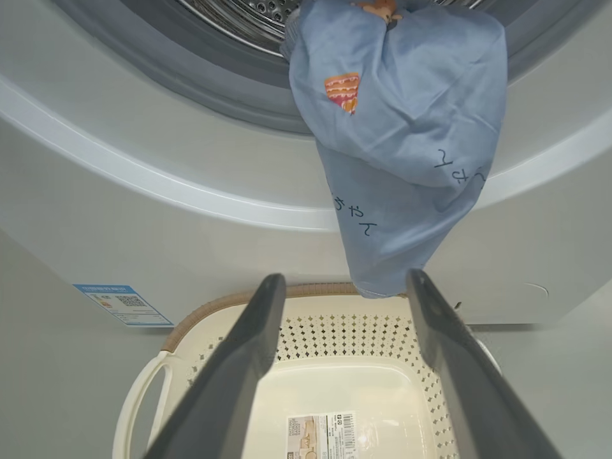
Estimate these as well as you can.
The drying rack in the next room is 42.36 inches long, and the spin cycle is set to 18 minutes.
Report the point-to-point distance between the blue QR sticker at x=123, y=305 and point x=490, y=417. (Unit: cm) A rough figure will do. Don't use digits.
Forty-four centimetres
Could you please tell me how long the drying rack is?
The drying rack is 42.36 inches long.
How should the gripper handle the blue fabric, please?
Grip a fold of the fabric gently and draw it out slowly so it doesn't snag on the drum opening.
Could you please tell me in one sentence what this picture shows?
A two-fingered gripper is in front of a front-loading washing machine, with a light blue cloth hanging out of the drum above a cream-coloured basket.
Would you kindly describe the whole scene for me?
The open drum of a white front-loading machine is at the top, with a light blue printed cloth hanging out over its rim. Below it sits a cream plastic basket with small holes and a label inside, and a blue and white sticker is on the machine's lower left. Two dark gripper fingers reach in from the bottom of the view.
